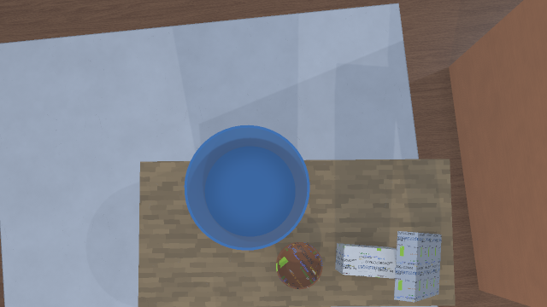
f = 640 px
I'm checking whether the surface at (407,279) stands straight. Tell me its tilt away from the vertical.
64 deg.
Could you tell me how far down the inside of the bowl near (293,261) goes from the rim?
20mm.
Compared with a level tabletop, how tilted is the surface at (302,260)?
0 deg.
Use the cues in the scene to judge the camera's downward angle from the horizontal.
84 deg.
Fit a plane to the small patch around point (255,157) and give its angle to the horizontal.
0 deg.
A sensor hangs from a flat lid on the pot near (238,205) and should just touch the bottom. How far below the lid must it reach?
129mm.
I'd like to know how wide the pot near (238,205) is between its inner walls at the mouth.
192mm.
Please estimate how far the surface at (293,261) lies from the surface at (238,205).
140mm.
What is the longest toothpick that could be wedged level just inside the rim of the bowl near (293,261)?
77mm.
